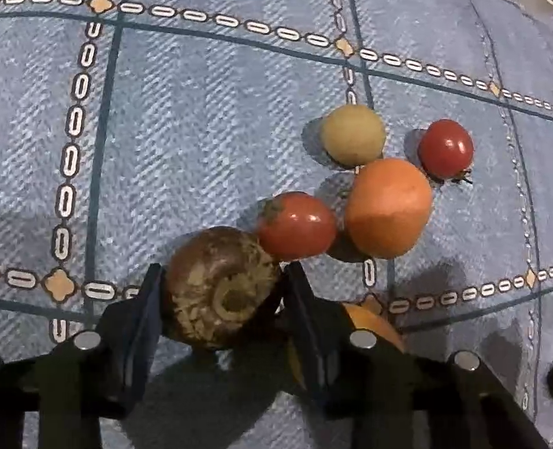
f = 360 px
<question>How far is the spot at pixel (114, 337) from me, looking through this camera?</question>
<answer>Depth: 80 mm.</answer>
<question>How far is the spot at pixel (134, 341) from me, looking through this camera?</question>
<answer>Depth: 81 mm.</answer>
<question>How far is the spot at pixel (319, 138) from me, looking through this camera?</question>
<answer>Depth: 157 mm.</answer>
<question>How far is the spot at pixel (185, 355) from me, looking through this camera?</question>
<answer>Depth: 124 mm.</answer>
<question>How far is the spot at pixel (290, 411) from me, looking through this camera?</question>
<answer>Depth: 131 mm.</answer>
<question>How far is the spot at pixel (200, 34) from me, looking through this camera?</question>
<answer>Depth: 146 mm.</answer>
